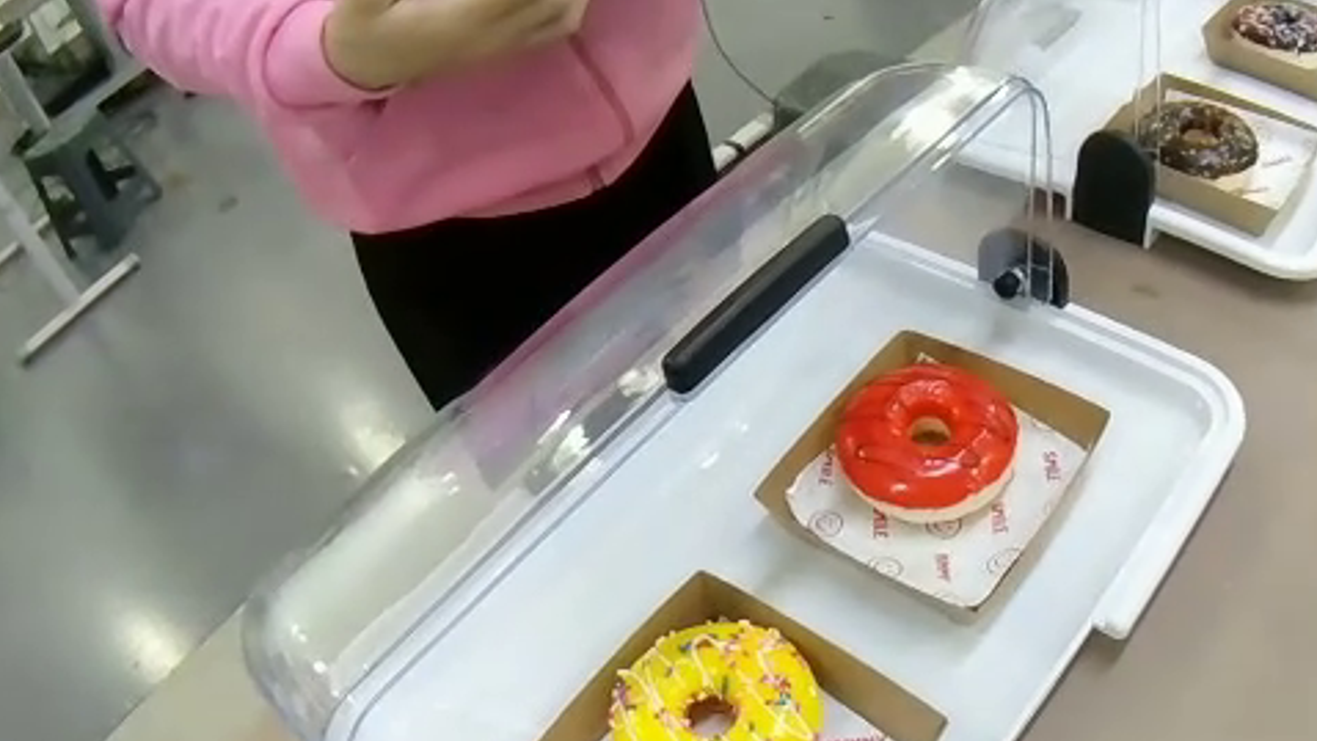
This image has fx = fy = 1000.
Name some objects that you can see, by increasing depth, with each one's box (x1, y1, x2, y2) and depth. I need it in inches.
red glazed donut: [835, 364, 1019, 523]; 20.7 in
chocolate donut: [1138, 99, 1259, 179]; 24.9 in

